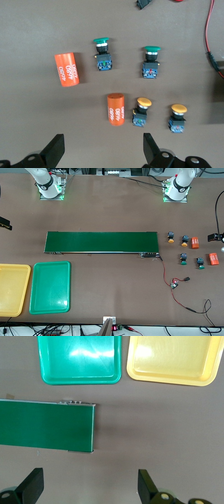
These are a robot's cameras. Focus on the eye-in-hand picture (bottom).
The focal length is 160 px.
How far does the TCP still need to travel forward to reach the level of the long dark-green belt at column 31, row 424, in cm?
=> 34.2 centimeters.
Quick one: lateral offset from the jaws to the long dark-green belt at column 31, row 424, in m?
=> 0.209 meters to the left.
